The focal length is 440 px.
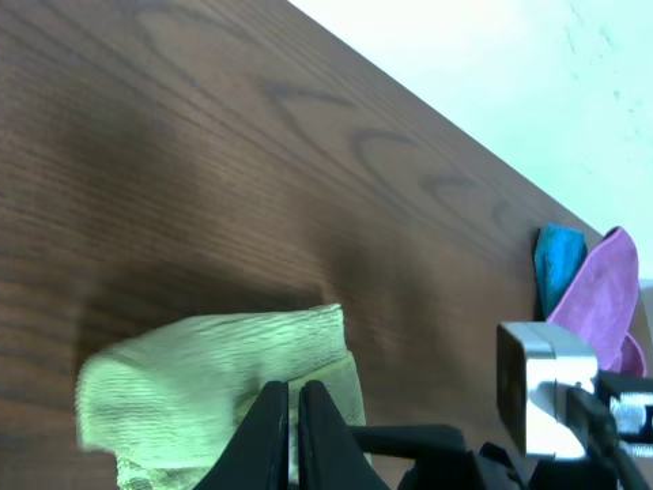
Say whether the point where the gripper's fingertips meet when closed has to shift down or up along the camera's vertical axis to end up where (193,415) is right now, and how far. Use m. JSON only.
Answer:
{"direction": "down", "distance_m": 0.038}

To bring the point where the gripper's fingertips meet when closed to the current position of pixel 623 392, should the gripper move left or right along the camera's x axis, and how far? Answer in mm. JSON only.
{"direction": "right", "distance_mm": 102}

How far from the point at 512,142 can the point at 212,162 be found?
1.501 feet

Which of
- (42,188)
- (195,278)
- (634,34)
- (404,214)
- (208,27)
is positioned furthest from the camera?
(634,34)

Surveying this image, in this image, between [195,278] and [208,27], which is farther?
[208,27]

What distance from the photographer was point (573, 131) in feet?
1.933

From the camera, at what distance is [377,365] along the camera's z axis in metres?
0.342

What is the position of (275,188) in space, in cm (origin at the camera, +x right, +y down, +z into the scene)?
(-3.7, -4.0, 31.5)

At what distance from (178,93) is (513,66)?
14.70 inches

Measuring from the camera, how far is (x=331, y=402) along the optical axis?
0.269ft

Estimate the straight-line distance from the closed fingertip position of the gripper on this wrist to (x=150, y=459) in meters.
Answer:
0.112

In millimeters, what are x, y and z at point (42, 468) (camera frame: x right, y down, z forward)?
(-123, 98, 181)

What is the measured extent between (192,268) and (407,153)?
0.890ft

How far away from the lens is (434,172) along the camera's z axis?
1.557 feet

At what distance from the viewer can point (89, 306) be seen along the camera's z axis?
20.9 cm

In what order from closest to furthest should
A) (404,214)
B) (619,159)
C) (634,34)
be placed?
(404,214), (634,34), (619,159)

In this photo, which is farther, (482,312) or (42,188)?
(482,312)

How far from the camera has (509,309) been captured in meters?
0.512

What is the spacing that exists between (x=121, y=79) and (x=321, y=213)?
0.539ft

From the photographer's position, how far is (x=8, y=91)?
0.207 meters

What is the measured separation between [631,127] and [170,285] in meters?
0.614

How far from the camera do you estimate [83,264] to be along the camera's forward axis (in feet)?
0.697

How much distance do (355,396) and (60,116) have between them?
0.743 ft

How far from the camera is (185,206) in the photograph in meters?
0.261

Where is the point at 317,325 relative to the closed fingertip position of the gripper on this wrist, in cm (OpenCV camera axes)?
(0.3, 1.3, 16.4)

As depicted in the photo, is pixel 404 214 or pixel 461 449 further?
pixel 404 214

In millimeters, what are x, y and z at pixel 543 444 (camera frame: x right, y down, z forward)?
(73, 68, 155)
